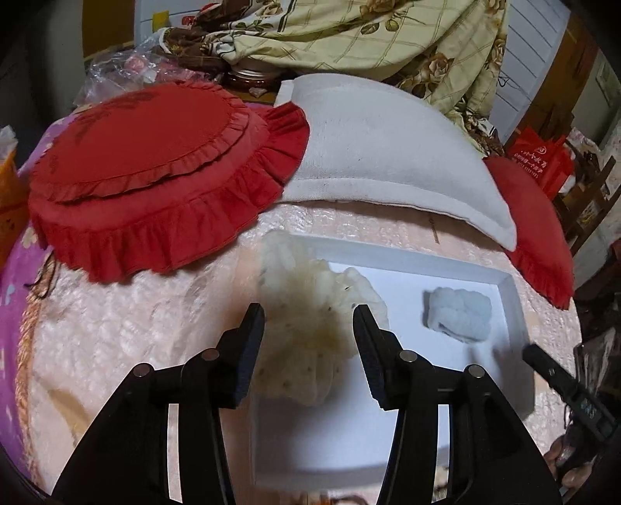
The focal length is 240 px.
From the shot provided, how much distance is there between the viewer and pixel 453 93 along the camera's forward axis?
572mm

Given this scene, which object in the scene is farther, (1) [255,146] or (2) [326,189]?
(2) [326,189]

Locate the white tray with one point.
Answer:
[518, 311]

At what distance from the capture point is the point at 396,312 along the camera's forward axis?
8.79 inches

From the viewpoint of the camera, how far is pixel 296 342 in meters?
0.143

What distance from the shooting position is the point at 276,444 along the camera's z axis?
0.139m

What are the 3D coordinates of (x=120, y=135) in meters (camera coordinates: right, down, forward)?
(-0.191, -0.121, 0.165)

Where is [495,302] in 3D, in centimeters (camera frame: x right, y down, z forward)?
(26.9, 6.9, 26.0)

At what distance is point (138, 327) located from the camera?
0.165 m

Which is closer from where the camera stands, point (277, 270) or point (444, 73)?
point (277, 270)

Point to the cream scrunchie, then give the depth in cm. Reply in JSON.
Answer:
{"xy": [311, 330], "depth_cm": 15.0}

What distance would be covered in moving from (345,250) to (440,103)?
779 mm

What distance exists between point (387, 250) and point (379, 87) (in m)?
0.261

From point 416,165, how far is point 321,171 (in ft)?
0.365

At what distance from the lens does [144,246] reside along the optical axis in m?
0.164

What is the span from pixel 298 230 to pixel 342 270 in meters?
0.061

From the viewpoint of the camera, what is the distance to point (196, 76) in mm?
440

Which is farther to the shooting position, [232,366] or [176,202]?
[176,202]

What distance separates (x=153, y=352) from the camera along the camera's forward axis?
0.519 ft
